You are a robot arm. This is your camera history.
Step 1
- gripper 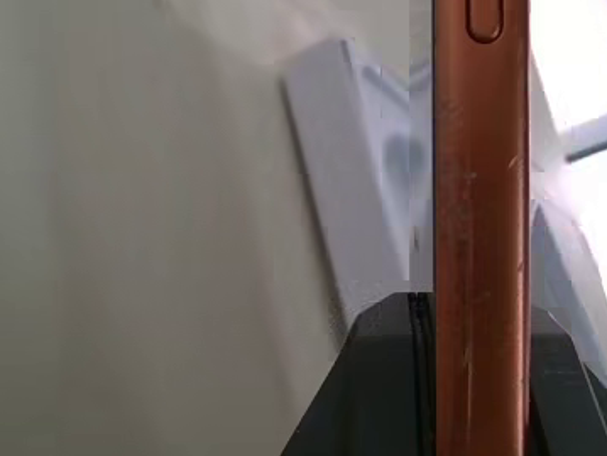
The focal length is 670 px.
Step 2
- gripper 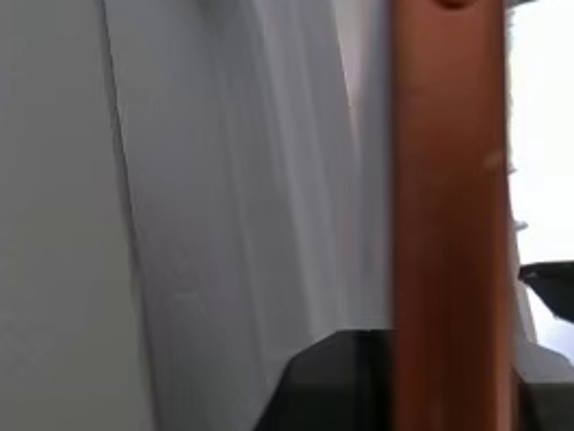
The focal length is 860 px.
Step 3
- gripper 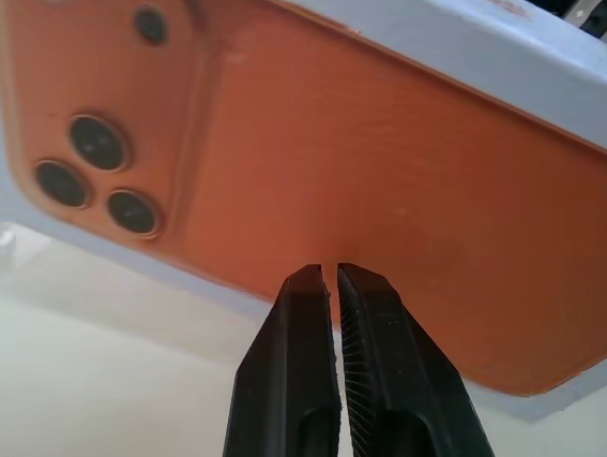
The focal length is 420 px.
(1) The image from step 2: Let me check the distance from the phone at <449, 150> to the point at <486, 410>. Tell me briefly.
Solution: My estimate is 0.020 m.
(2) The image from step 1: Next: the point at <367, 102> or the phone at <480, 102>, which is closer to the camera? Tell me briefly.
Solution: The closer one is the phone at <480, 102>.
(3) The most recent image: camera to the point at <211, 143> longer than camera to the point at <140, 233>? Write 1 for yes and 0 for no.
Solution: 0
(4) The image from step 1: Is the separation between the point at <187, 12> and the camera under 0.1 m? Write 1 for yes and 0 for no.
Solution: 0
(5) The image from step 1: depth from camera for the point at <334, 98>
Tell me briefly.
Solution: I'd estimate 0.243 m.
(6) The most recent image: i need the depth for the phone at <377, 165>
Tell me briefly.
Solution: About 0.089 m from the camera.
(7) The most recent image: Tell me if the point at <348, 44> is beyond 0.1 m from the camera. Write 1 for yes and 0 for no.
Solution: 0
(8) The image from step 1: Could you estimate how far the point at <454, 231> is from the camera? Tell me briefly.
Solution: That's 0.063 m.
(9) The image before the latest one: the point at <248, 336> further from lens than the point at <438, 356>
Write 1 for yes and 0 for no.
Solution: 1
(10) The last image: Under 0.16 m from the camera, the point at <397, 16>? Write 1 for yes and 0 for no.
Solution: 1
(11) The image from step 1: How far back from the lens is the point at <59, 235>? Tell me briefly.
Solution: Around 0.132 m.
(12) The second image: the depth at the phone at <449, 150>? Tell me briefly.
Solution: Roughly 0.066 m from the viewpoint.
